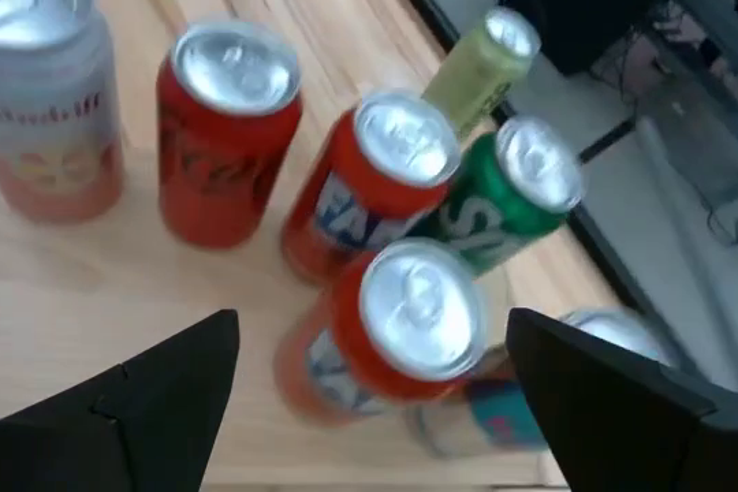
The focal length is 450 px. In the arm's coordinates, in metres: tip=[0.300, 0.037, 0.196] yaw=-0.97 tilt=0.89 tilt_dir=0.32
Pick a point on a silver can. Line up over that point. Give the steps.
Silver can: pixel (19, 52)
Where the gripper would land: (261, 414)
Gap right in the picture ≈ -0.119 m
Gap up in the picture ≈ 0.103 m
Picture right, in the arm's axes = (cos(yaw), sin(yaw)) = (cos(-0.97), sin(-0.97)) = (0.565, -0.825)
Picture up, in the arm's axes = (-sin(yaw), cos(yaw)) = (0.825, 0.565)
Move = gap right × picture right + gap up × picture up = -0.119 × (0.565, -0.825) + 0.103 × (0.825, 0.565) = (0.018, 0.156) m
New position = tip + move = (0.300, 0.037) + (0.018, 0.156) = (0.318, 0.193) m
Distance to move = √(0.018² + 0.156²) = 0.157 m
Lined up to begin with (within 0.02 m)? 0.157 ≥ 0.02, so no
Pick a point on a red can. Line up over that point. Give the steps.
Red can: pixel (228, 75)
Where the gripper would land: (261, 414)
Gap right in the picture ≈ -0.045 m
Gap up in the picture ≈ 0.115 m
Picture right, in the arm's axes = (cos(yaw), sin(yaw)) = (cos(-0.97), sin(-0.97)) = (0.565, -0.825)
Picture up, in the arm's axes = (-sin(yaw), cos(yaw)) = (0.825, 0.565)
Move = gap right × picture right + gap up × picture up = -0.045 × (0.565, -0.825) + 0.115 × (0.825, 0.565) = (0.069, 0.102) m
New position = tip + move = (0.300, 0.037) + (0.069, 0.102) = (0.369, 0.139) m
Distance to move = √(0.069² + 0.102²) = 0.123 m
Lined up to begin with (within 0.02 m)? 0.123 ≥ 0.02, so no
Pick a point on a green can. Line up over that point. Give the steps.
Green can: pixel (491, 59)
Where the gripper would land: (261, 414)
Gap right in the picture ≈ 0.157 m
Gap up in the picture ≈ 0.279 m
Picture right, in the arm's axes = (cos(yaw), sin(yaw)) = (cos(-0.97), sin(-0.97)) = (0.565, -0.825)
Picture up, in the arm's axes = (-sin(yaw), cos(yaw)) = (0.825, 0.565)
Move = gap right × picture right + gap up × picture up = 0.157 × (0.565, -0.825) + 0.279 × (0.825, 0.565) = (0.319, 0.028) m
New position = tip + move = (0.300, 0.037) + (0.319, 0.028) = (0.619, 0.065) m
Distance to move = √(0.319² + 0.028²) = 0.320 m
Lined up to begin with (within 0.02 m)? 0.320 ≥ 0.02, so no
